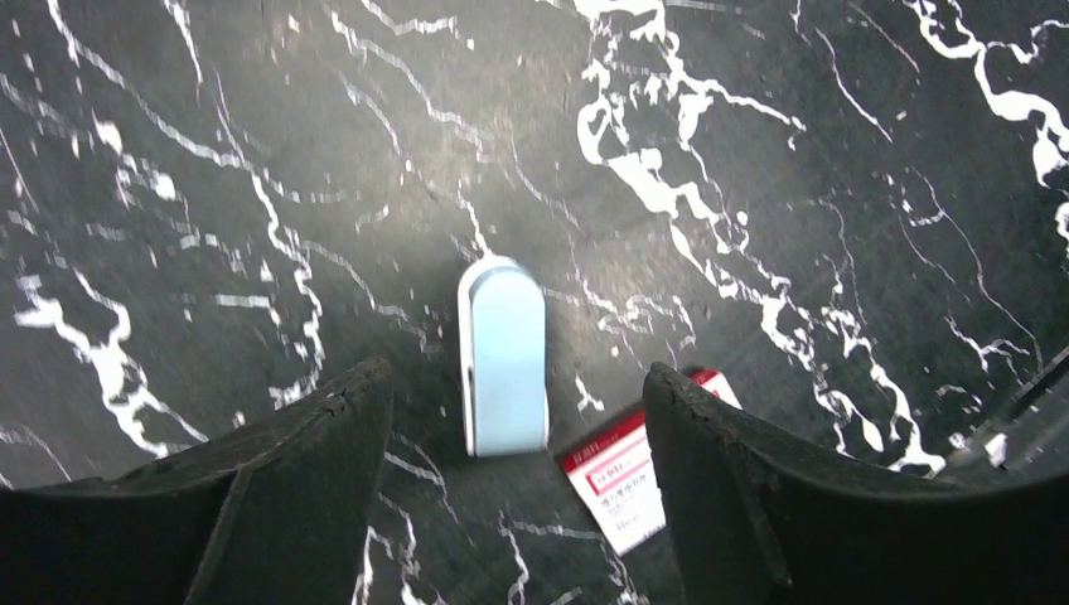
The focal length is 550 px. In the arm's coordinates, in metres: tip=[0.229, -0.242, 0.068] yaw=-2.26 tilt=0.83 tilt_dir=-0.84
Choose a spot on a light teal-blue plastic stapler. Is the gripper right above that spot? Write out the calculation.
Light teal-blue plastic stapler: pixel (499, 293)
Going straight down, the gripper lands at: (508, 363)
Error right in the picture: about -0.003 m
Error up in the picture: about 0.021 m
Picture right, in the arm's axes = (cos(yaw), sin(yaw)) = (cos(-2.26), sin(-2.26)) = (-0.636, -0.772)
Picture up, in the arm's axes = (-sin(yaw), cos(yaw)) = (0.772, -0.636)
Move = error right * picture right + error up * picture up = -0.003 * (-0.636, -0.772) + 0.021 * (0.772, -0.636) = (0.018, -0.011) m
Goal = tip + move = (0.229, -0.242) + (0.018, -0.011) = (0.247, -0.253) m
Length of the move = sqrt(0.018^2 + (-0.011)^2) = 0.021 m
Lined up (within 0.02 m)? 0.021 >= 0.02, so no
